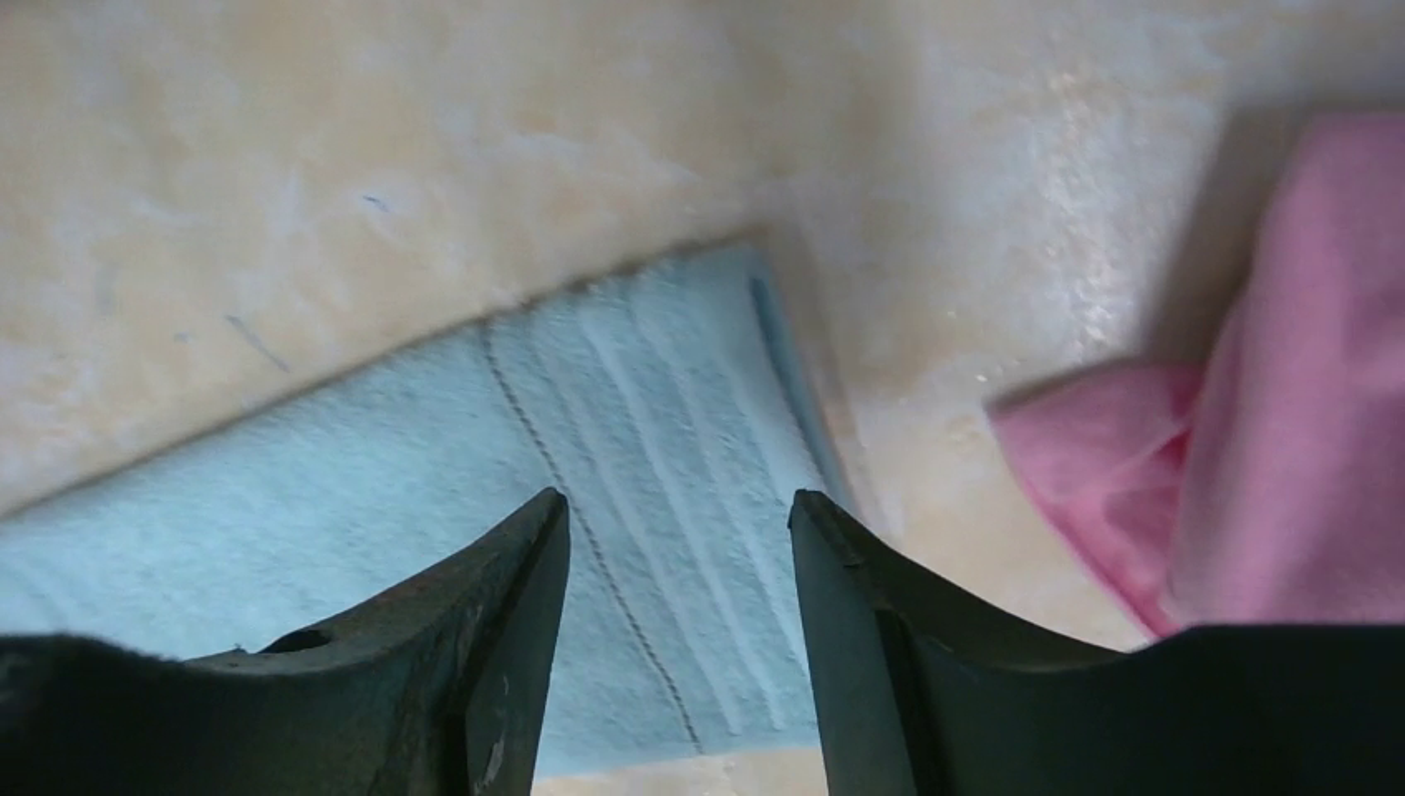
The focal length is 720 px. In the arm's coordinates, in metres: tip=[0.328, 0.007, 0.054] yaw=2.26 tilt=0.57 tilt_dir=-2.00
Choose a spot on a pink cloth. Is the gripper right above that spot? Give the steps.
Pink cloth: at (1211, 480)
Going straight down, the gripper lands at: (727, 431)
Gap right in the image ≈ 0.098 m
Gap up in the image ≈ 0.014 m (measured in the arm's xy plane; from this camera angle, the point appears below the landing spot)
Image right, in the arm's axes = (cos(yaw), sin(yaw)) = (cos(2.26), sin(2.26)) = (-0.636, 0.772)
Image up, in the arm's axes = (-sin(yaw), cos(yaw)) = (-0.772, -0.636)
Move = gap right · image right + gap up · image up = 0.098 · (-0.636, 0.772) + 0.014 · (-0.772, -0.636) = (-0.073, 0.067) m
Goal = tip + move = (0.328, 0.007) + (-0.073, 0.067) = (0.255, 0.074) m
Distance to move = √((-0.073)² + 0.067²) = 0.099 m
Lined up (within 0.02 m)? 0.099 ≥ 0.02, so no
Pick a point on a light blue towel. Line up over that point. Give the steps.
Light blue towel: at (622, 393)
Going straight down, the gripper lands at: (727, 431)
Gap right in the image ≈ -0.028 m
Gap up in the image ≈ 0.007 m
Image right, in the arm's axes = (cos(yaw), sin(yaw)) = (cos(2.26), sin(2.26)) = (-0.636, 0.772)
Image up, in the arm's axes = (-sin(yaw), cos(yaw)) = (-0.772, -0.636)
Move = gap right · image right + gap up · image up = -0.028 · (-0.636, 0.772) + 0.007 · (-0.772, -0.636) = (0.012, -0.026) m
Goal = tip + move = (0.328, 0.007) + (0.012, -0.026) = (0.340, -0.019) m
Distance to move = √(0.012² + (-0.026)²) = 0.029 m
Lined up already (within 0.02 m)? 0.029 ≥ 0.02, so no
